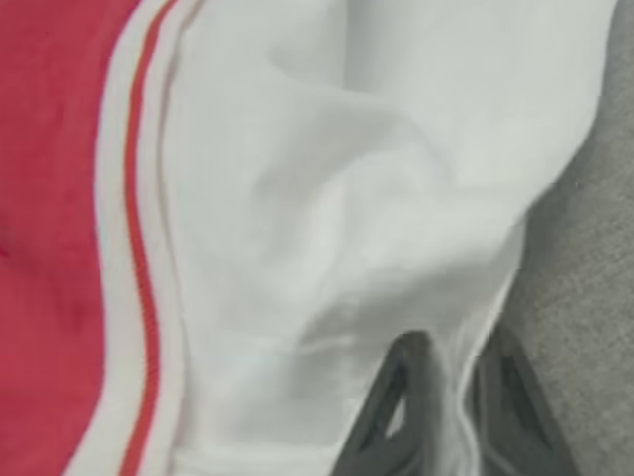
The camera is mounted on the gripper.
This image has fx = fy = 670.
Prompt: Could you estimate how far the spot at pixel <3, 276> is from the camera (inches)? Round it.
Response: 6 in

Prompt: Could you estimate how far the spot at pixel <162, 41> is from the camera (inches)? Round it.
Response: 5 in

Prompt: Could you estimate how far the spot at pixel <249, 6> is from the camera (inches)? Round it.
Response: 5 in

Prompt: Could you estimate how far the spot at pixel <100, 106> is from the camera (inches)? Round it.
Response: 5 in

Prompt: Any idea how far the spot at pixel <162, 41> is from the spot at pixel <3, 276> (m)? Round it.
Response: 0.06 m

